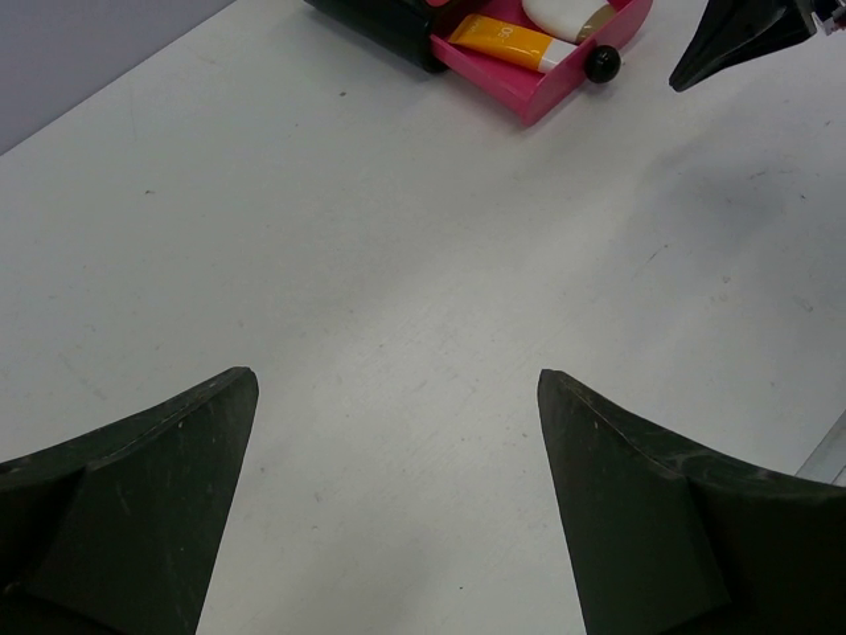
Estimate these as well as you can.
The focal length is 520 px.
[request] Where's the black knob relative to the claw, left or right?
[reply] right
[request] What is the remaining forward travel for the fingers to reach the black knob?
[reply] 369 millimeters
